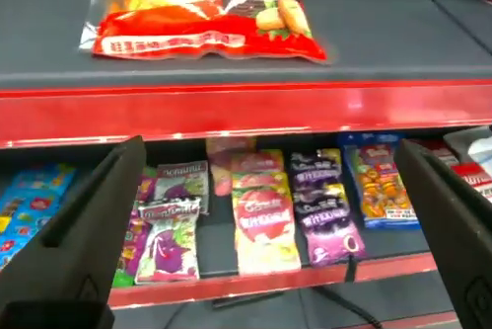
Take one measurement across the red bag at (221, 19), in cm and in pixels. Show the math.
Physical size: about 14.9 cm
Opposite edges: (105, 18), (306, 21)
Size in the image = sqrt((306 - 105)^2 + (21 - 18)^2) = 201 px
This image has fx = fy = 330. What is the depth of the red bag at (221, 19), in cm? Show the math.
Depth = focal length * physical size / size in the image = 330 * 14.9 / 201 = 24.5 cm
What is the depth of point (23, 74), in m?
0.219
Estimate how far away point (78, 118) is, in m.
0.227
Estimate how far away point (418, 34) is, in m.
0.305
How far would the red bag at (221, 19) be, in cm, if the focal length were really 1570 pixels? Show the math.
Depth = focal length * physical size / size in the image = 1570 * 14.9 / 201 = 116.4 cm
